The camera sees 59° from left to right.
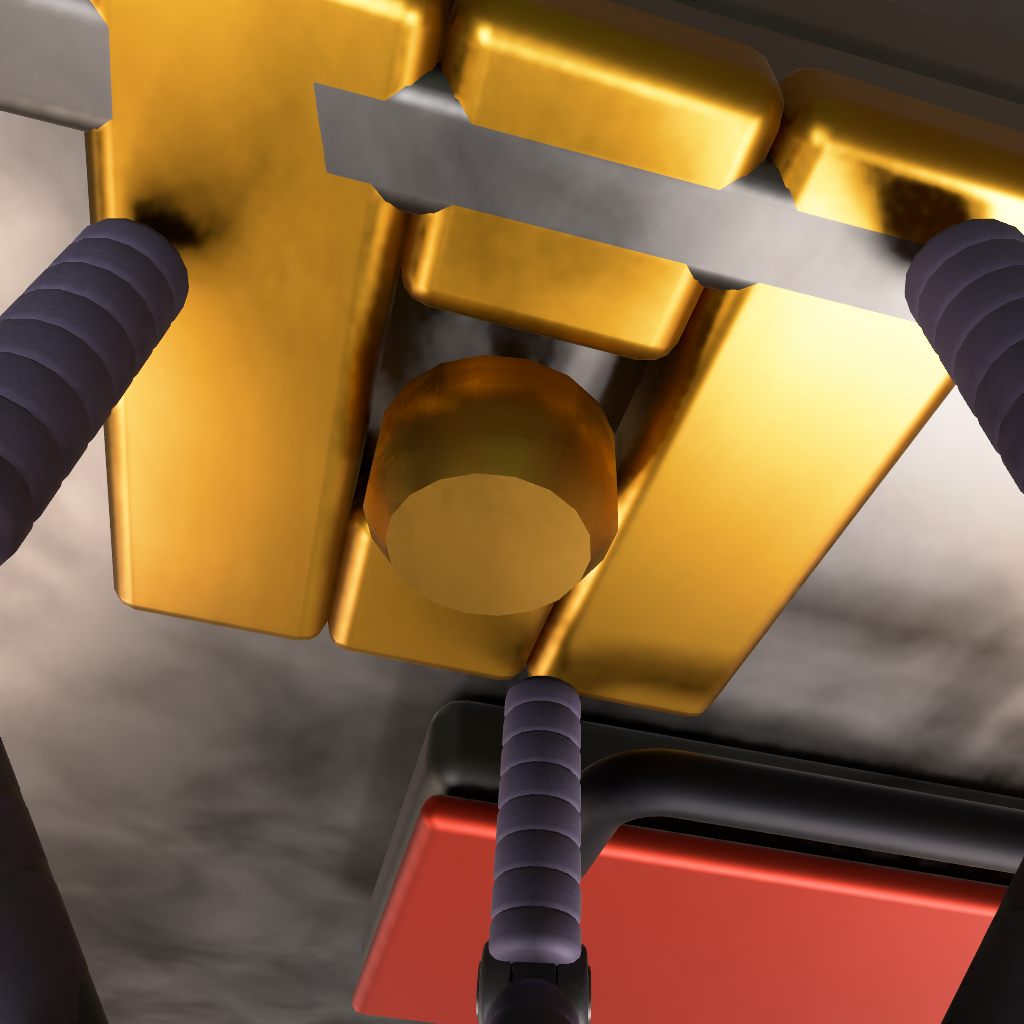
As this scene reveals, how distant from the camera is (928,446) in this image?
15.5 centimetres

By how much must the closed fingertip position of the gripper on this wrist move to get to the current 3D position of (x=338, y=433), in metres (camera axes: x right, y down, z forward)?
(-0.030, -0.003, 0.006)

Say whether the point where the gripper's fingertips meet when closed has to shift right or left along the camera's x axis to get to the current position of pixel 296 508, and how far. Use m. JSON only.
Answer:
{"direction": "left", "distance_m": 0.039}

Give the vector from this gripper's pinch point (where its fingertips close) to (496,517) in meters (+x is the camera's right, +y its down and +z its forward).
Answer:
(-0.006, 0.010, -0.012)

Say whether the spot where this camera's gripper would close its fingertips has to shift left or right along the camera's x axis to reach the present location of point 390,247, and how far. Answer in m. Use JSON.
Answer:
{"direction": "left", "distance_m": 0.020}

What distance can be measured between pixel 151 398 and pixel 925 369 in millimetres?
110

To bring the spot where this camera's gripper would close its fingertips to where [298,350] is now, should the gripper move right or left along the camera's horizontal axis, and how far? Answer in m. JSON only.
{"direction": "left", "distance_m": 0.034}

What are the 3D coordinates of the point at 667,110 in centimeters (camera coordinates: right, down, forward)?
(1.7, -4.5, 10.0)

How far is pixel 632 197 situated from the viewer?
0.353 ft

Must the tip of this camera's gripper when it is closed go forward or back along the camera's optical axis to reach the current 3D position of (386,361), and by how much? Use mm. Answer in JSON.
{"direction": "forward", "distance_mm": 18}

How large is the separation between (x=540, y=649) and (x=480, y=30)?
0.110 metres

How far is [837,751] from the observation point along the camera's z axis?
223 millimetres

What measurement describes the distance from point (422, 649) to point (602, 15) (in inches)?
4.40

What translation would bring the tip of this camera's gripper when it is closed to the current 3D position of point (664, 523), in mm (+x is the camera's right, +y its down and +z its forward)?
(20, 11, 16)

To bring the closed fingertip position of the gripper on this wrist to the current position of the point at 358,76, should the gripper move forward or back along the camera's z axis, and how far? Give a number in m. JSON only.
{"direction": "back", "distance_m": 0.030}

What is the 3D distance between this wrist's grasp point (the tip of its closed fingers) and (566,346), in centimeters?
2.3

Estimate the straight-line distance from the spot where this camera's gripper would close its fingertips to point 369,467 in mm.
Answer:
42

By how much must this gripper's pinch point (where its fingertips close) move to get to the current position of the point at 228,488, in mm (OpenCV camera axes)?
(-50, 5, 15)

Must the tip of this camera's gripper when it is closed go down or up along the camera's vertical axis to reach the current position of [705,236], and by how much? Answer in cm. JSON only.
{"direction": "up", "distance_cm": 2.5}

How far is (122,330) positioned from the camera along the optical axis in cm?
9.6
